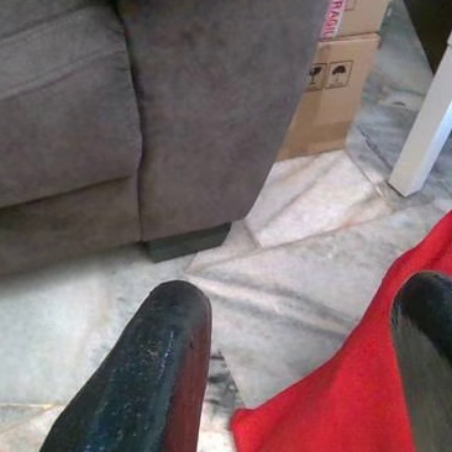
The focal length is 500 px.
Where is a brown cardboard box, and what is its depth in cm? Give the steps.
Pixel: (321, 122)
Opposite edges: (309, 154), (352, 37)
Apparent span = √((352 − 309)² + (154 − 37)²) = 125 px
Real span ≈ 23.5 cm
Depth = focal length × real span / apparent span = 500 × 23.5 / 125 = 94.0 cm
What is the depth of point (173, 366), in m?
0.071
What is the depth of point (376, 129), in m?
1.110
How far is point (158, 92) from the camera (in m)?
0.531
